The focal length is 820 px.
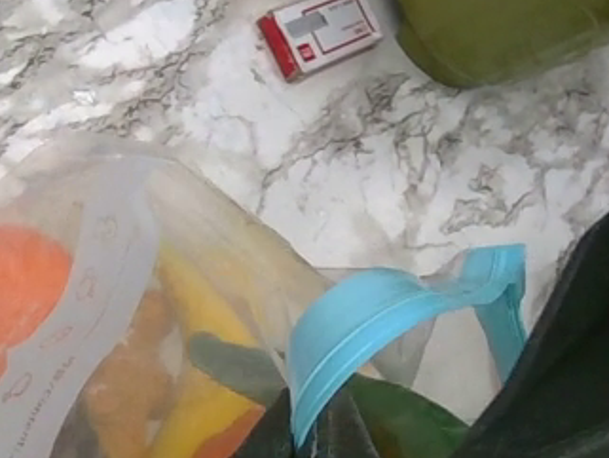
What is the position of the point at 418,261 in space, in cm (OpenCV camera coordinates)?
(6.8, 2.0, 48.6)

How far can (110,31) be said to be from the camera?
0.415m

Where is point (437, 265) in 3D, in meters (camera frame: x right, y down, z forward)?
(0.081, 0.022, 0.494)

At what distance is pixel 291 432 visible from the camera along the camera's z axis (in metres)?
0.118

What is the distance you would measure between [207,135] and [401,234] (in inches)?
5.09

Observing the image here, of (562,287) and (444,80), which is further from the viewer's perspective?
(444,80)

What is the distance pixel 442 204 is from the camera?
0.508 meters

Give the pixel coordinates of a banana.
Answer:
(171, 434)

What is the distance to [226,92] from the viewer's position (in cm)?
44.2

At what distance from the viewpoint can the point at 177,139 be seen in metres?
0.421

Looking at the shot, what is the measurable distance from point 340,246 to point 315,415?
336 millimetres

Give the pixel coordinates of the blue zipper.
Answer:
(382, 312)

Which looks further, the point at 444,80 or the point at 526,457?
the point at 444,80

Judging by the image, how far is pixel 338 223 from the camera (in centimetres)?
46.2

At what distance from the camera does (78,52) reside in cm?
40.3

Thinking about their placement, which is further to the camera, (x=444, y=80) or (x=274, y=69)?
(x=444, y=80)

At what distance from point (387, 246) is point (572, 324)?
1.030 ft

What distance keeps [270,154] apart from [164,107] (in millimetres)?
62

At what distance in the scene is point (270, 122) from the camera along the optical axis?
1.485ft

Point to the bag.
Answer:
(12, 407)
